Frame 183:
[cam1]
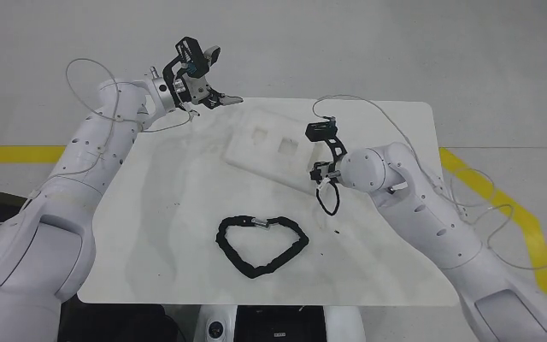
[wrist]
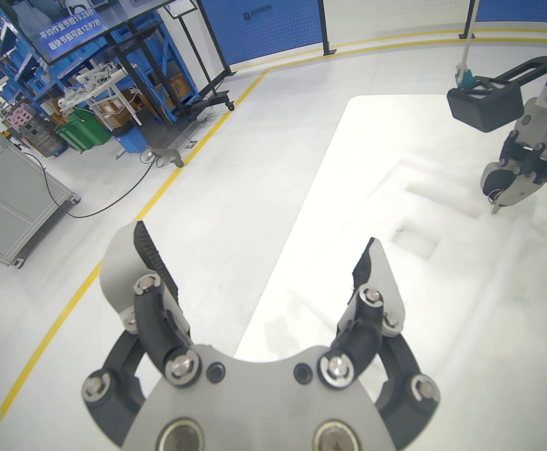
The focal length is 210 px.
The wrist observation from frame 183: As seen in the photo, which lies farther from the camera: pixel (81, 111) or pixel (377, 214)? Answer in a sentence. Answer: The more distant is pixel (81, 111).
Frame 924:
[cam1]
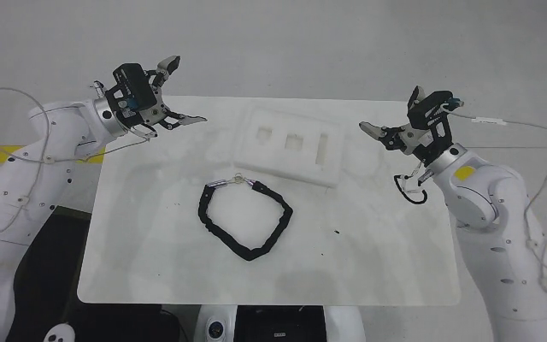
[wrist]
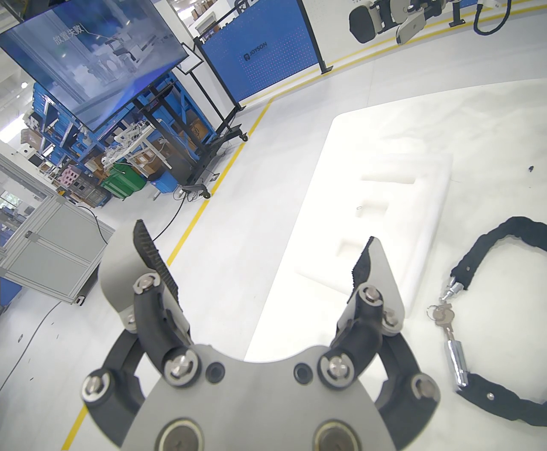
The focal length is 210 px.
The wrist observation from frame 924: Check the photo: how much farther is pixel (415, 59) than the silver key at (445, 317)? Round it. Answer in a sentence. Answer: I'd say 5 ft.
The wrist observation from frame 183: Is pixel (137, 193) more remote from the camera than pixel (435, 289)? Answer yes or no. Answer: yes
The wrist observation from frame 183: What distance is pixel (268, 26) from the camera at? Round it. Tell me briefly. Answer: 8 ft from the camera.
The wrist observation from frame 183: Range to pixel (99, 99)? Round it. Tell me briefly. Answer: Somewhere near 7 ft.
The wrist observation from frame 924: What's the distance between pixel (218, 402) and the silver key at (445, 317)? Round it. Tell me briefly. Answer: Approximately 1 ft.
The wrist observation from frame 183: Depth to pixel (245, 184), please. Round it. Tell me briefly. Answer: Close to 5 ft.
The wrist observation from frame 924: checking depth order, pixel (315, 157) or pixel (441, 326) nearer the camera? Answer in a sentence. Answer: Pixel (441, 326) is closer.
